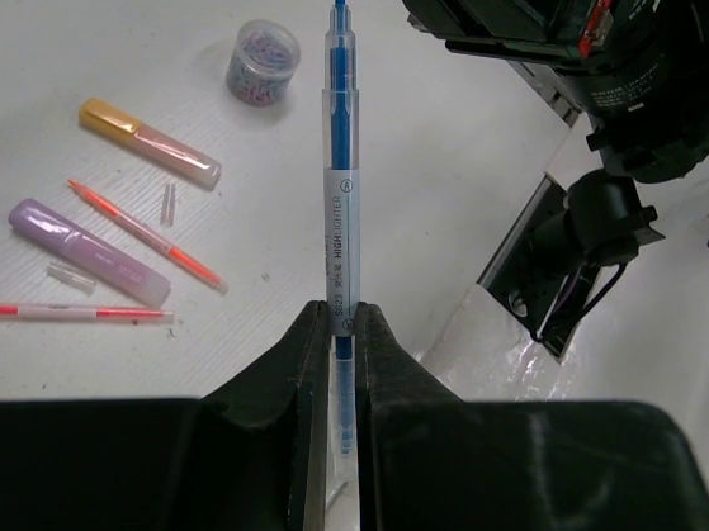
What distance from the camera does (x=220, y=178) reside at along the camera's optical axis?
0.441 metres

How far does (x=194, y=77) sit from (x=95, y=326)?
244 mm

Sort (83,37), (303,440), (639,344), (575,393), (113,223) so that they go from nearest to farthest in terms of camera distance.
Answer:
(303,440), (113,223), (83,37), (575,393), (639,344)

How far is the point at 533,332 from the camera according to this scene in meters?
0.526

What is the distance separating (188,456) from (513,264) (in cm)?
54.2

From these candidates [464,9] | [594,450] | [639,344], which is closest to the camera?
[594,450]

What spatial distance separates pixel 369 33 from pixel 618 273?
1.285 feet

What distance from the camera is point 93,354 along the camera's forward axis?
14.08 inches

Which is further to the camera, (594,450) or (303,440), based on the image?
(303,440)

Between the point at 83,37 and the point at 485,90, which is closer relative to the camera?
the point at 83,37

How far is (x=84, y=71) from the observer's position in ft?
1.382

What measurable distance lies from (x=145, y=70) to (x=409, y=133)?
27.2 centimetres

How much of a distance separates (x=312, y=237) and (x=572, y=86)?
0.273m

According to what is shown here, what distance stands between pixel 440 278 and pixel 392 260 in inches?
2.22

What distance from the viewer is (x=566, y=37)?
151mm

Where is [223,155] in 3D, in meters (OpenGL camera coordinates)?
(-0.118, 0.100, -0.450)

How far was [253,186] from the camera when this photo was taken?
452 millimetres

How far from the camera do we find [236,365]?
0.397 m

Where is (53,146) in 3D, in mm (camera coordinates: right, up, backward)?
(-237, 94, -392)

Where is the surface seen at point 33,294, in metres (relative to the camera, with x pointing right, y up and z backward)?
(-0.227, -0.021, -0.354)

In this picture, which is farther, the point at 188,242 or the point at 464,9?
the point at 188,242

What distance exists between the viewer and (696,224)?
0.723 meters

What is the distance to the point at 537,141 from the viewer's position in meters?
0.641
